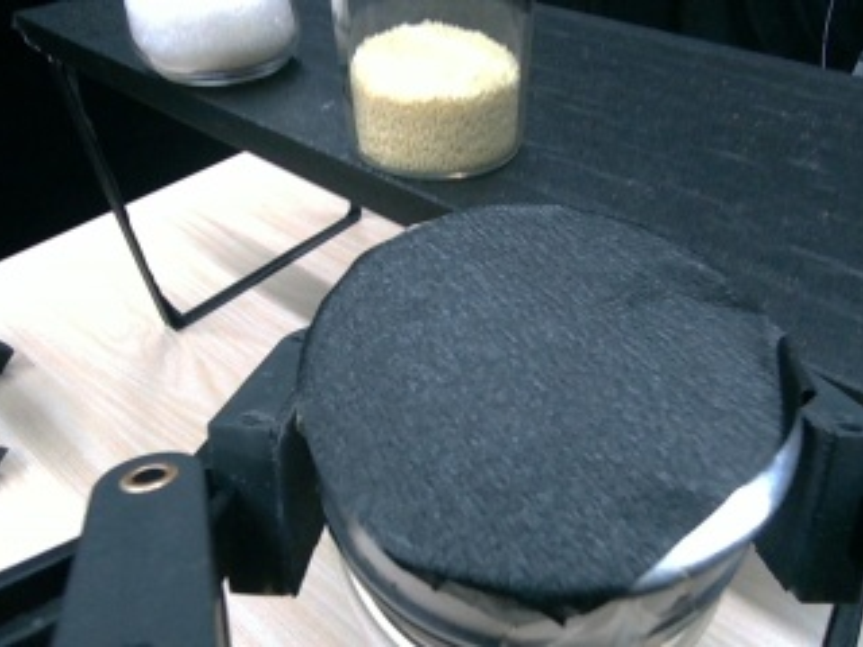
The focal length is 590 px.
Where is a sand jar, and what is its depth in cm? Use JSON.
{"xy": [432, 52], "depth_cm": 15.7}
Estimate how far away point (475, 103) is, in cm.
16.8
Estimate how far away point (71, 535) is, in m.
0.325
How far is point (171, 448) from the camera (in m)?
0.367
